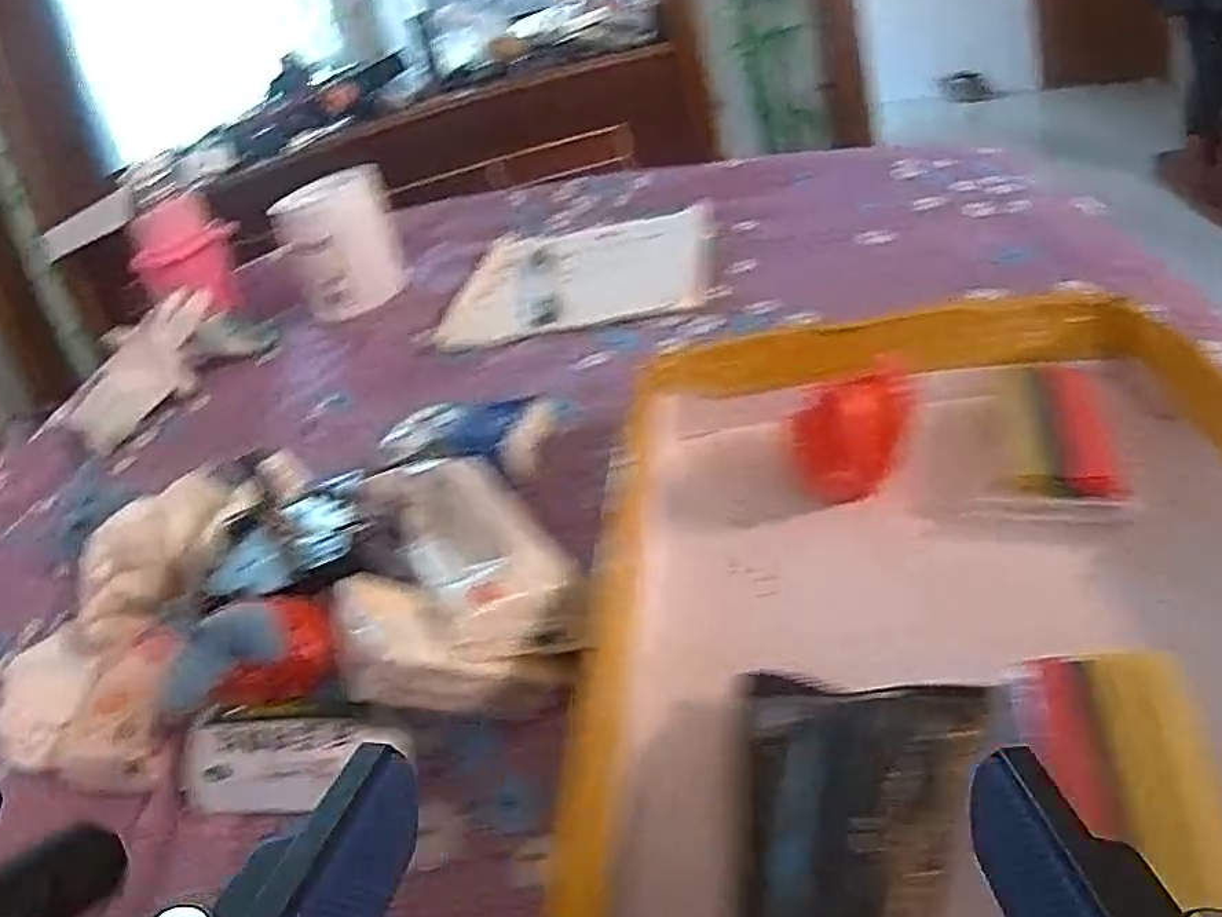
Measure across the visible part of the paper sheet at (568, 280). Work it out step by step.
Physical size ~ 18.7 cm
Edge pixels: (452, 301), (713, 254)
Size in pixels = sqrt((713 - 452)**2 + (301 - 254)**2) = 265 px
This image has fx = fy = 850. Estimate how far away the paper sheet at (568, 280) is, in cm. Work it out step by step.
Distance = focal length * physical size / size in pixels = 850 * 18.7 / 265 = 60.0 cm
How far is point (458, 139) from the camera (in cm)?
118.0
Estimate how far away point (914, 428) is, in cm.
34.4
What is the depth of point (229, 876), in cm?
22.8
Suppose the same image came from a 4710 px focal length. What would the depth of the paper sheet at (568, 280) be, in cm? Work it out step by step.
Distance = focal length * physical size / size in pixels = 4710 * 18.7 / 265 = 332.4 cm
